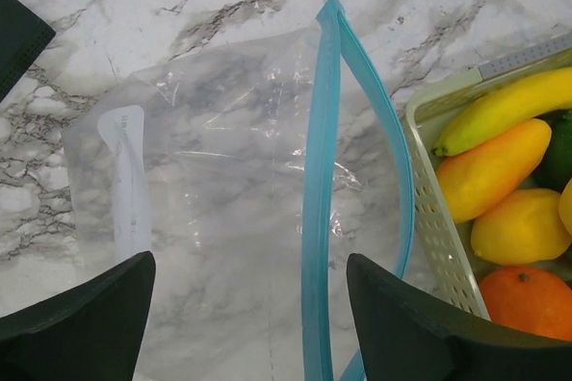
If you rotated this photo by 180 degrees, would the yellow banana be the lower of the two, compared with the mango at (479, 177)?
yes

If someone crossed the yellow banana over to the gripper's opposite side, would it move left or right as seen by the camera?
left

